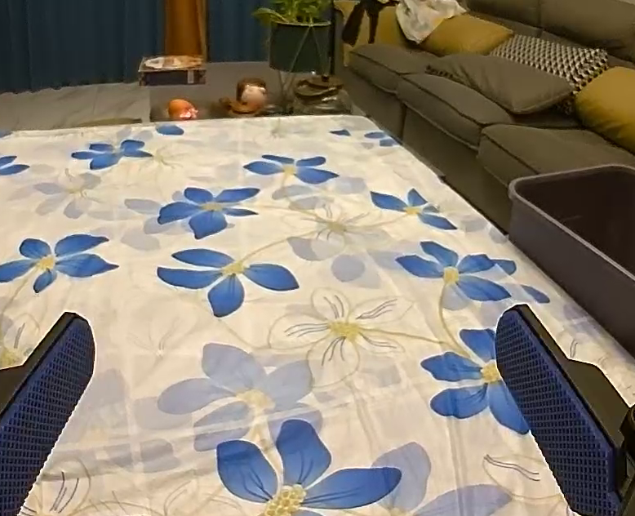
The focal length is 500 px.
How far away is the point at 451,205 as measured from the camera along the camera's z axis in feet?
1.775

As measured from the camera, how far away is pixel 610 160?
56.74 inches

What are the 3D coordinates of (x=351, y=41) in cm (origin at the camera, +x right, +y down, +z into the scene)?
(20.4, -123.5, 266.4)

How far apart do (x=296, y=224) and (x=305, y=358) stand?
0.178 m

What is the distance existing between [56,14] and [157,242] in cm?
302.8

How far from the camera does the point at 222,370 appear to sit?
1.049 ft

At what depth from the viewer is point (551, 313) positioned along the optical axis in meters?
0.390

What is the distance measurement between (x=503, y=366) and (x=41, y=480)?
24.8cm

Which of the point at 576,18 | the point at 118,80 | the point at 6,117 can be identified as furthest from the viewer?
the point at 118,80

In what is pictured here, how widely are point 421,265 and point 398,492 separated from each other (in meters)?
0.229

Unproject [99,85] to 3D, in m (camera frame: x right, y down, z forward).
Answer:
(-1.427, -1.095, 2.890)

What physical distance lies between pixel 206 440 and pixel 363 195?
1.120ft

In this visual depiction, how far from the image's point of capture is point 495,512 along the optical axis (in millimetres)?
241

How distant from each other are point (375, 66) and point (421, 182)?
196.9 centimetres

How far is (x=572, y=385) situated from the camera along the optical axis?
3.28 inches

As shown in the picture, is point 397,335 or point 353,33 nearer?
point 397,335

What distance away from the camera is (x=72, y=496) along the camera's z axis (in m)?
0.224

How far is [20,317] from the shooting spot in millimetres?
330

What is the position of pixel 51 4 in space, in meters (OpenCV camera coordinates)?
(-1.700, -1.557, 2.532)

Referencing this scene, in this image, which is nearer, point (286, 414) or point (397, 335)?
point (286, 414)

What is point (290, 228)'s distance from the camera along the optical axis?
1.563 ft

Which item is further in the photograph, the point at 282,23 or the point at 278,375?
the point at 282,23

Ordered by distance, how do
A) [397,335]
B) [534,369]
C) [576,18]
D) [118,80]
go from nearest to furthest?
1. [534,369]
2. [397,335]
3. [576,18]
4. [118,80]
